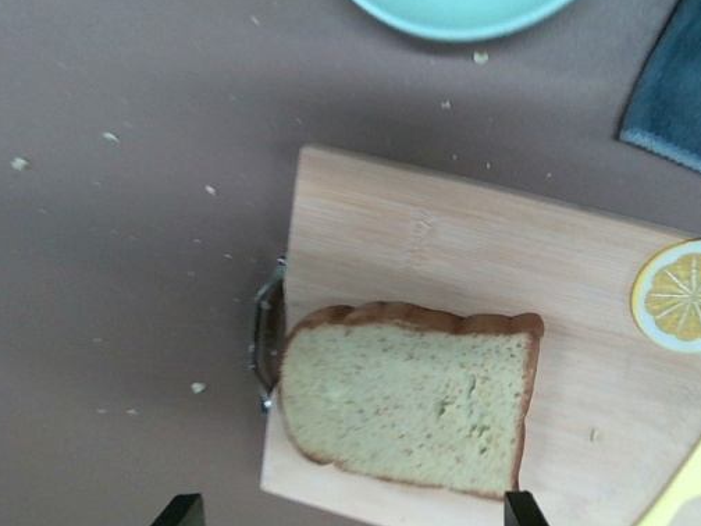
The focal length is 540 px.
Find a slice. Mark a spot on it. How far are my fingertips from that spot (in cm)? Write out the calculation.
Where the fingertips would meet: at (355, 502), depth ~ 16.4 cm
Slice: at (408, 394), depth ~ 29.7 cm
Forward = object depth - fingertip depth = 29.7 - 16.4 = 13.3 cm
Right of the fingertips ~ 2.0 cm
Down from the fingertips ~ -1.1 cm
Total distance = sqrt(forward**2 + right**2 + down**2) = sqrt(13.3**2 + 2.0**2 + (-1.1)**2) = 13.5 cm
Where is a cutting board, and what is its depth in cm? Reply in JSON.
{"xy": [383, 231], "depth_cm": 28.0}
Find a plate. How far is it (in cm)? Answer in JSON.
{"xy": [454, 6], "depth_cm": 21.3}
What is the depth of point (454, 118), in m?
0.262
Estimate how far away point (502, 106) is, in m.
0.255
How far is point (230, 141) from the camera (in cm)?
28.8
